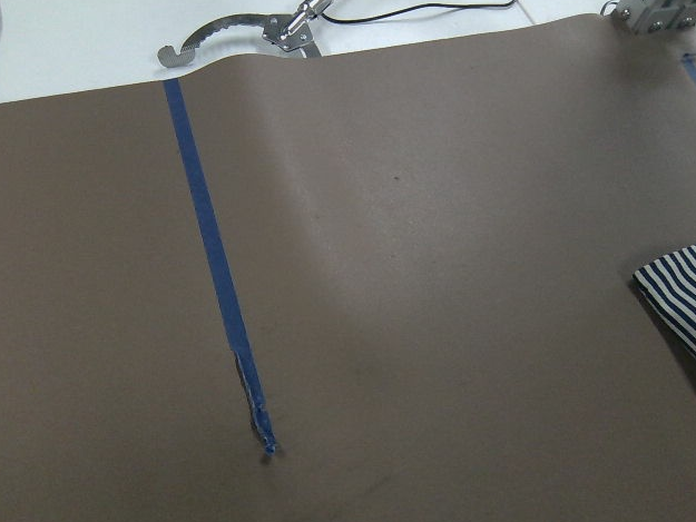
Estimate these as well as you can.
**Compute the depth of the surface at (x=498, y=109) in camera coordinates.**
The camera is 371 mm from the surface at (x=498, y=109).

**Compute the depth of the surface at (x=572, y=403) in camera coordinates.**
The camera is 272 mm from the surface at (x=572, y=403).

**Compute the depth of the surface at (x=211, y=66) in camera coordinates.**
The camera is 354 mm from the surface at (x=211, y=66).

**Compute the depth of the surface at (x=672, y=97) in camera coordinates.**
The camera is 398 mm from the surface at (x=672, y=97).

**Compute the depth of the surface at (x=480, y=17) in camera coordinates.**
The camera is 595 mm from the surface at (x=480, y=17).

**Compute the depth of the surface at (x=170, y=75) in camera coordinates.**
The camera is 495 mm from the surface at (x=170, y=75).

